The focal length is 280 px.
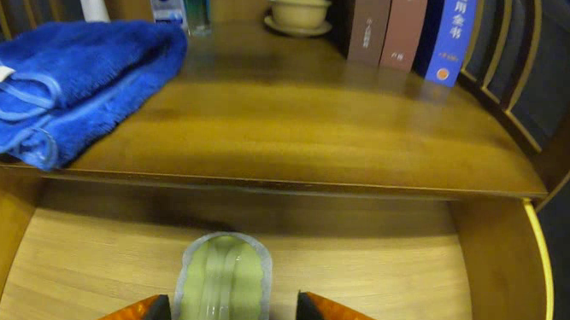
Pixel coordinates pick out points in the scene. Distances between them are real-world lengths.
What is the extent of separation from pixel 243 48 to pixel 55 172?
0.245 metres

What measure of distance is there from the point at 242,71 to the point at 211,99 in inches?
2.38

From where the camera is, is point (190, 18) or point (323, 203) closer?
point (323, 203)

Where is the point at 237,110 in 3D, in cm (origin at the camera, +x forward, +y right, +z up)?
(19.7, -3.3, 4.1)

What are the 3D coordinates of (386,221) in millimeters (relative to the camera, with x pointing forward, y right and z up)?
(260, 103, -66)

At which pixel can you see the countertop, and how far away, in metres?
[279,116], 0.195 metres

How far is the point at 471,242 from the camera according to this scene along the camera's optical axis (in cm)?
23.0

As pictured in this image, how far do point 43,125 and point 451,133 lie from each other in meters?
0.298

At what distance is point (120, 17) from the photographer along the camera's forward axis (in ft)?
1.137

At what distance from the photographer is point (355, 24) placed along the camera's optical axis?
250 mm

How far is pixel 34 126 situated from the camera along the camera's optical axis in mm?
124

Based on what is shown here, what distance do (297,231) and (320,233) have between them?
0.067ft

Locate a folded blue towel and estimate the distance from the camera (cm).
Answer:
(66, 86), 12.8 cm

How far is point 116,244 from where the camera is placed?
0.677 ft

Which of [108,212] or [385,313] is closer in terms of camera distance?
[385,313]

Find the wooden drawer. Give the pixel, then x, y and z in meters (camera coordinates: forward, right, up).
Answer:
(83, 270), at (0.182, -0.175, -0.110)

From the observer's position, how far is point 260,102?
0.206 metres

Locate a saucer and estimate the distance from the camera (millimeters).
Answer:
(298,32), 311 millimeters

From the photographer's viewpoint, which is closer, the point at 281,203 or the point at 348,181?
the point at 348,181

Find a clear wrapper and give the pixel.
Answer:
[223,299]

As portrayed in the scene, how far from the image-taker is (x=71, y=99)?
0.435 ft

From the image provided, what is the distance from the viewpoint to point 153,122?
0.180 metres
